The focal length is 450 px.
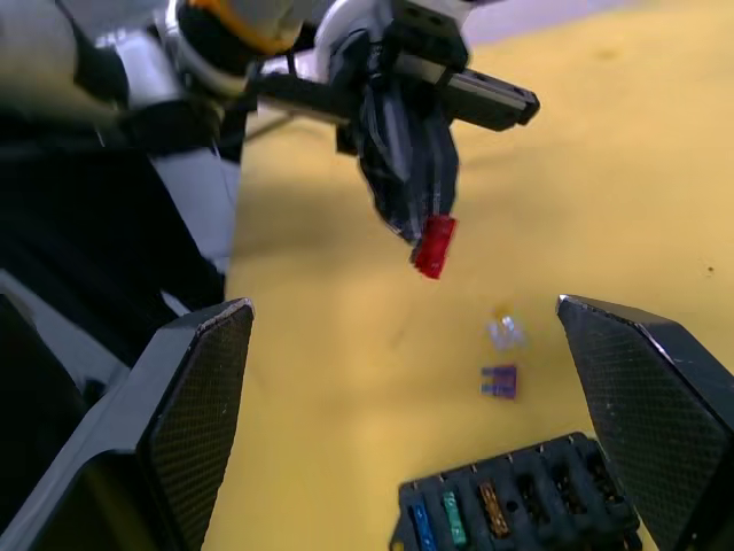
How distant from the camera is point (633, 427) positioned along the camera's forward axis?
0.251ft

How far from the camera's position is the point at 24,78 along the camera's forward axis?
0.741 feet

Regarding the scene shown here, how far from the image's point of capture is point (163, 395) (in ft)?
0.21

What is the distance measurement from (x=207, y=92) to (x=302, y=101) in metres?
0.14

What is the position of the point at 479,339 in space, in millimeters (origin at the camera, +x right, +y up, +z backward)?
(69, -39, -265)

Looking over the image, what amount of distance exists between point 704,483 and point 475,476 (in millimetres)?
152

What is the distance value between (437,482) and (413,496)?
0.02 meters

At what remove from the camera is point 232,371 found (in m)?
0.09

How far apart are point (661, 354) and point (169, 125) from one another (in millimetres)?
306

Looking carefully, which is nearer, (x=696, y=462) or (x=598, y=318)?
(x=696, y=462)

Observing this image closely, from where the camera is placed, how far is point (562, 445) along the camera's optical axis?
0.20 meters

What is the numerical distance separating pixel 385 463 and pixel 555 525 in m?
0.09

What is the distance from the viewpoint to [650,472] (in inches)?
2.83

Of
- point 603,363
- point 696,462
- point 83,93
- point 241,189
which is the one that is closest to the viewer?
point 696,462

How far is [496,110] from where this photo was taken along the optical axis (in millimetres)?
189

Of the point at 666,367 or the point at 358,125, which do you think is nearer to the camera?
the point at 666,367

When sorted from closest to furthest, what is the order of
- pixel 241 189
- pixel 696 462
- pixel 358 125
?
pixel 696 462
pixel 358 125
pixel 241 189

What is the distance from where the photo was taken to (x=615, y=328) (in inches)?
3.22

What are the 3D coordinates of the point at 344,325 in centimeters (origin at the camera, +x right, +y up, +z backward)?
(-1.3, -3.3, -29.3)

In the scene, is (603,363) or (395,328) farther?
(395,328)

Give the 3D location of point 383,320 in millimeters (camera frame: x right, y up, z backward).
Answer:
(13, -30, -289)

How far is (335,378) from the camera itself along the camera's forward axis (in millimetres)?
272

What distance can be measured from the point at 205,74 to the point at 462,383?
24.0cm
